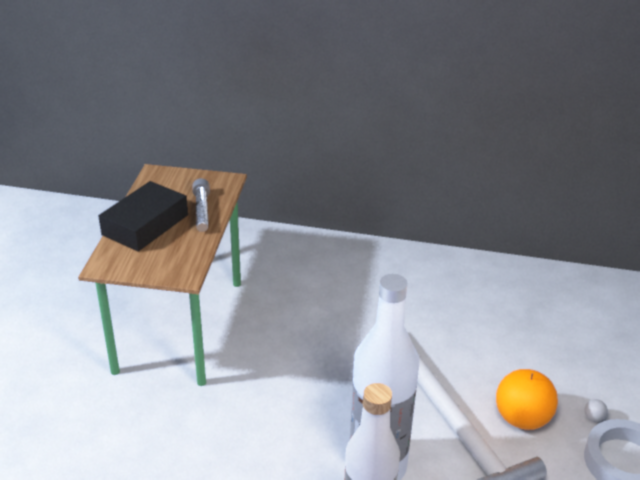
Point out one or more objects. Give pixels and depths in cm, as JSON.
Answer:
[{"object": "box", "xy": [143, 215], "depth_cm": 117.4}]

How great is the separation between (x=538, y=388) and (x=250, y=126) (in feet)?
2.07

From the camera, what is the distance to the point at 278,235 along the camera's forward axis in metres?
1.53

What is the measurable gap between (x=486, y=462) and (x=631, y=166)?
0.54m

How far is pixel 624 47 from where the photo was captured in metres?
1.25

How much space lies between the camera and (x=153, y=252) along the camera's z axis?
45.93 inches

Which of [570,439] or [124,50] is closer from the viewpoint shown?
[570,439]

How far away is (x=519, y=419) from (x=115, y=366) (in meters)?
0.56

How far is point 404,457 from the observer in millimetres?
1095

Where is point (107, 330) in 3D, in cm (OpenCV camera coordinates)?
(-29.0, 12.3, 120.4)

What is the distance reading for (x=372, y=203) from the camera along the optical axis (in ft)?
4.91

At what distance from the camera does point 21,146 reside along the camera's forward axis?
1.58 metres

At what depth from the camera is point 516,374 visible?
1.17 metres

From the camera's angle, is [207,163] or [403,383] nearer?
[403,383]

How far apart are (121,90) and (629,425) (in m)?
0.94

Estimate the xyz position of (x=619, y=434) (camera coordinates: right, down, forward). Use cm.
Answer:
(39.7, 25.8, 117.1)

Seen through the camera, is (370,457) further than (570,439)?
No

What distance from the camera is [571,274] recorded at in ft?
4.79
